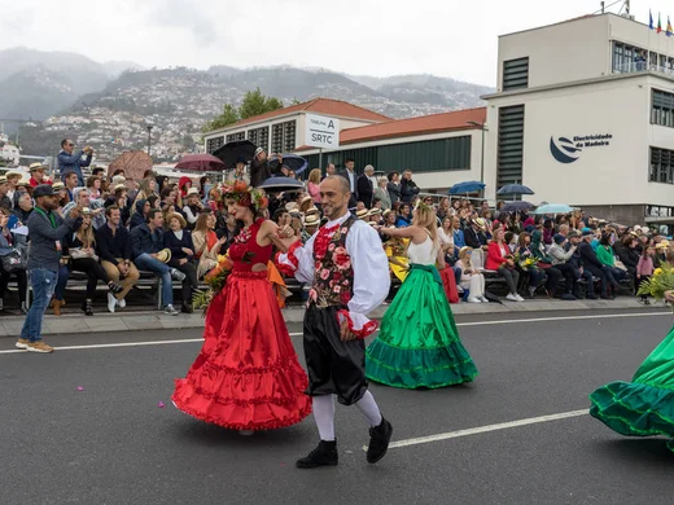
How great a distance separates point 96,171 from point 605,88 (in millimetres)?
31806

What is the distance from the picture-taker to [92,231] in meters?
12.7

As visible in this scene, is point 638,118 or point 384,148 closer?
point 638,118

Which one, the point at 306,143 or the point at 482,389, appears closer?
the point at 482,389

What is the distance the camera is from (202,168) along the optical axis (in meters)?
21.6

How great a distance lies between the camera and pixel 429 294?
8.70 meters

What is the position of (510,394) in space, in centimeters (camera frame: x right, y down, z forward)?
(184, 151, 803)

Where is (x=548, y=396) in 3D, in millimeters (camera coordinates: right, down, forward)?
(2220, 1514, 7930)

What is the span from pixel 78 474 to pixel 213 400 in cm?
122

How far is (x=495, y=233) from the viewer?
18.8m

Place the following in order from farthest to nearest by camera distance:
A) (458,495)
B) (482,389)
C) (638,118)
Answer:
(638,118) → (482,389) → (458,495)

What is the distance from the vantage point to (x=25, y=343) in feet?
31.4

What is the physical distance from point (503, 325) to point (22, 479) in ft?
32.5

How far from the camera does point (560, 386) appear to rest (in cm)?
846

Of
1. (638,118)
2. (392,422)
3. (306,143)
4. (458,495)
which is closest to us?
(458,495)

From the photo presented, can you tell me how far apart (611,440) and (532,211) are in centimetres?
2593

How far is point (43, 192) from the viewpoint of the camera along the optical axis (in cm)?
947

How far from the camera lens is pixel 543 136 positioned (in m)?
43.2

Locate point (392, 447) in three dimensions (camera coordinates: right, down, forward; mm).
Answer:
(440, 1560, 6048)

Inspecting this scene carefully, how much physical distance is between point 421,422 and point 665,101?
39356mm

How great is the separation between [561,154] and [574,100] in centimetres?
306

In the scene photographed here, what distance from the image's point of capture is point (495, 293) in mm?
19170

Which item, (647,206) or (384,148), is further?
(384,148)
